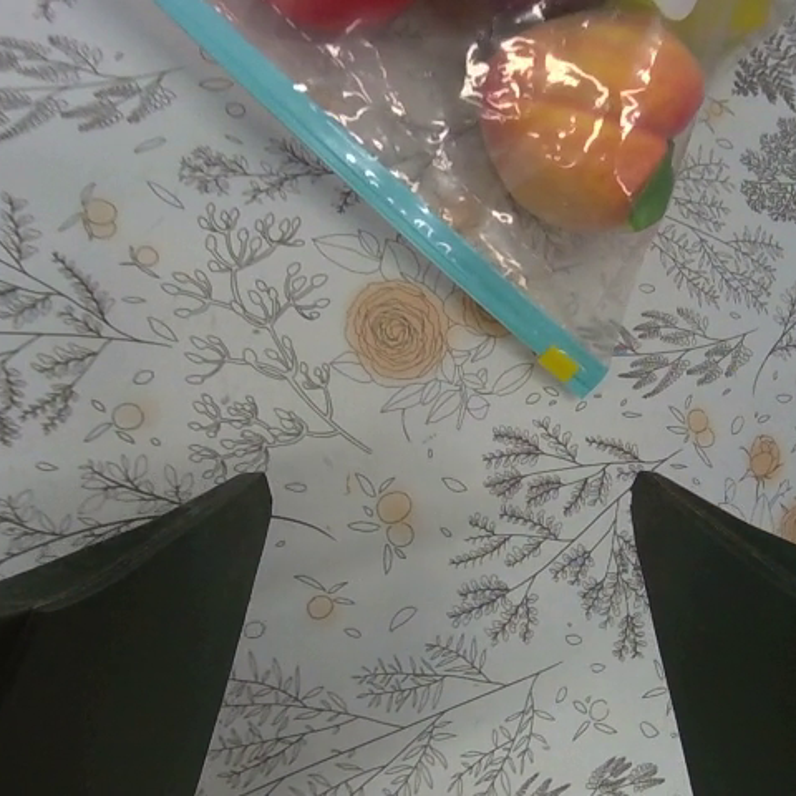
Input: Which should a helper touch first if told to work through the objects from right to left in this photo, the orange peach or the light blue zip strip?
Output: the orange peach
Input: To protect a centred gripper from the orange peach, on which side should a bumper pad go, right or left?
Output: right
Input: Would a small rightward step of the gripper, as seen by the wrist camera, shrink its side-to-side gap to the light blue zip strip?
Output: no
